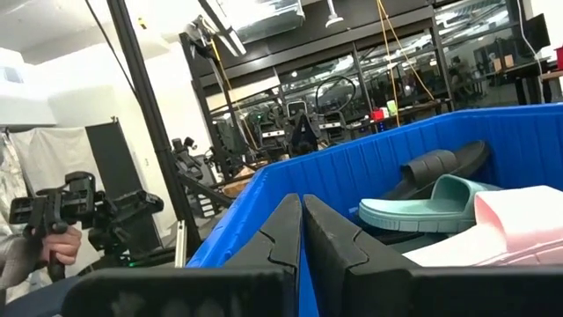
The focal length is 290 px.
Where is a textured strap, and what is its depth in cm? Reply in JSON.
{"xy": [436, 163], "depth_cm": 50.5}
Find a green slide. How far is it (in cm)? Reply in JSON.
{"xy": [442, 214], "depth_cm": 38.0}
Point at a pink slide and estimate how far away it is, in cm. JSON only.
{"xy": [515, 237], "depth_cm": 27.4}
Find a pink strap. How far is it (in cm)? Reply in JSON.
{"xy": [522, 210], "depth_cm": 28.3}
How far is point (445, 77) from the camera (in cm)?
526.2
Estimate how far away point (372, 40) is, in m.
5.47
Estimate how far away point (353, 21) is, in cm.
547.3
